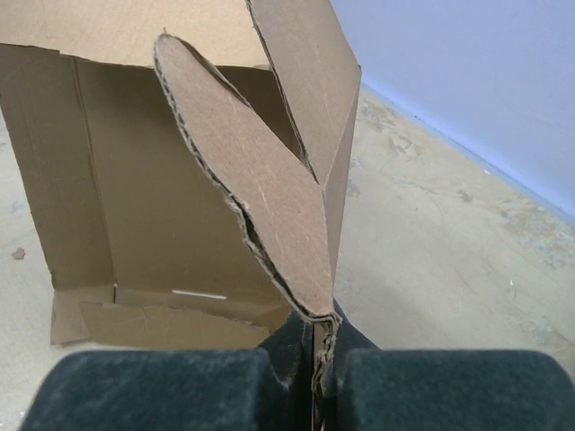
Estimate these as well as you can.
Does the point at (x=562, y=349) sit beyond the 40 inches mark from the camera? no
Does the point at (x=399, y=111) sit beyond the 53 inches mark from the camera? no
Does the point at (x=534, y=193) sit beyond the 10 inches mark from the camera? yes
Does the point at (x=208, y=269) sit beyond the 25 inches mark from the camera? no
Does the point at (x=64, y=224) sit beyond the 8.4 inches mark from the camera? yes
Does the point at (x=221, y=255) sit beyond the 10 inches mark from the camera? yes
